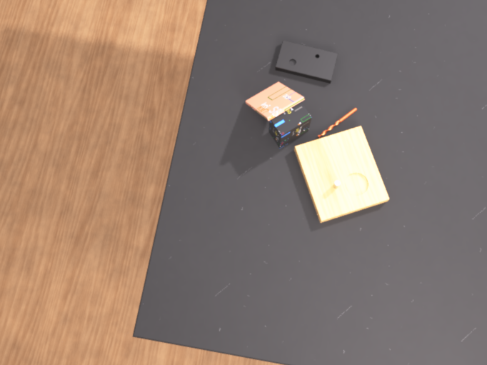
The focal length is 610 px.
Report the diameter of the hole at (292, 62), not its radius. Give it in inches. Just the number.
0.5
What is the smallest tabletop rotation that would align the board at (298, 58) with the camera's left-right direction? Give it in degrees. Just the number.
15
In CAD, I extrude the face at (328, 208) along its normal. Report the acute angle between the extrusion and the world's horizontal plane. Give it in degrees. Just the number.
90
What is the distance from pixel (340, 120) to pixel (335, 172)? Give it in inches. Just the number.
3.6
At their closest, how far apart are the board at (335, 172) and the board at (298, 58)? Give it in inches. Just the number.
3.5
